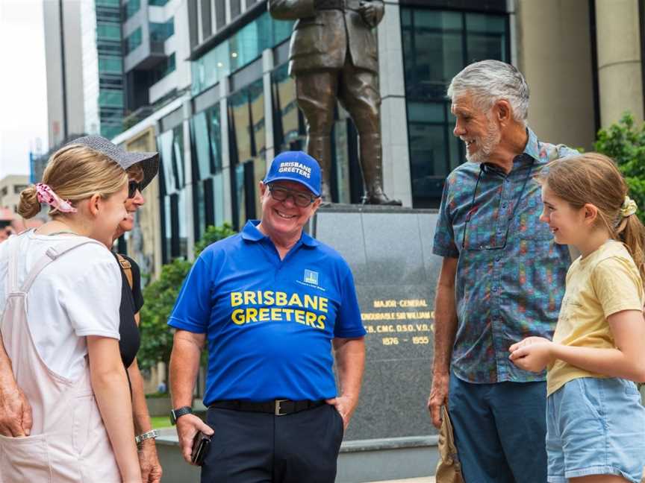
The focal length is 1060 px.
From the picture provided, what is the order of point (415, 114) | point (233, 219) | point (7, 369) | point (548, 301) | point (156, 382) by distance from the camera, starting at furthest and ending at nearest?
point (156, 382)
point (233, 219)
point (415, 114)
point (548, 301)
point (7, 369)

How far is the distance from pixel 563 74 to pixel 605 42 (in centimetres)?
380

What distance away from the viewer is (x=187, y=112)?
51844mm

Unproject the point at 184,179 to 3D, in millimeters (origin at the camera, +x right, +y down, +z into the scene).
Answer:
(-6766, -3062, 52281)

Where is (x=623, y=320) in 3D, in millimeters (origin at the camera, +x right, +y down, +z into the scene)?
(961, 251, 3396)

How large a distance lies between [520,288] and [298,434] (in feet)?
3.37

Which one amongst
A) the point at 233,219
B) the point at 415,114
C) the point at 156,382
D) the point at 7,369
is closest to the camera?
the point at 7,369

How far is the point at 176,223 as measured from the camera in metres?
54.9

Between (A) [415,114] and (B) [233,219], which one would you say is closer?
(A) [415,114]

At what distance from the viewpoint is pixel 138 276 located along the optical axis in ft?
15.1

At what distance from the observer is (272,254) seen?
4.21 m

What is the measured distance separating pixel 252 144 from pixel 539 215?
3944 centimetres

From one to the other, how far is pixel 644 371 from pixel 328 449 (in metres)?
1.27

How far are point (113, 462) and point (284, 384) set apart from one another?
84 cm

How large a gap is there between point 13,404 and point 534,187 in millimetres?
2174

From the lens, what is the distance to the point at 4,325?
3.44 meters

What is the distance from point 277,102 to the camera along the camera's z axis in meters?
40.9

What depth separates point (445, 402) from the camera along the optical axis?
4.44 metres

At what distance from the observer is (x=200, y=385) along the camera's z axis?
45750 mm

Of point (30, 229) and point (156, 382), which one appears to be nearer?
point (30, 229)

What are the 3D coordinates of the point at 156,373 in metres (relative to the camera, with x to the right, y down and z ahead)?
(-9.56, 7.63, 61.28)

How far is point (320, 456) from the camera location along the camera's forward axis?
4004 mm

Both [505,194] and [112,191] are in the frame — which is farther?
[505,194]
